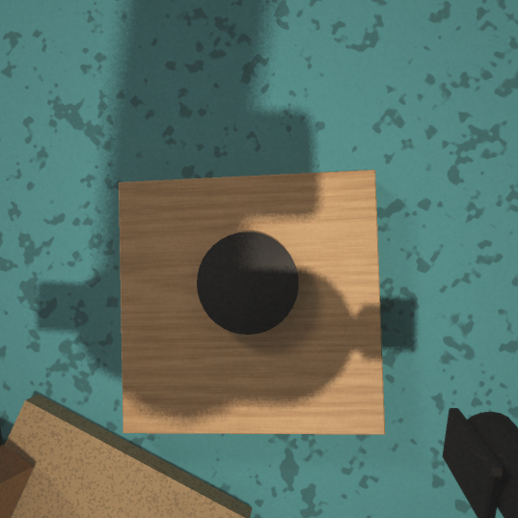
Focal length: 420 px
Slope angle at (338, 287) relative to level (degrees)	0
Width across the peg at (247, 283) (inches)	1.6
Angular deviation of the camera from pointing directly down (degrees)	6
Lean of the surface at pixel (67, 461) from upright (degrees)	90
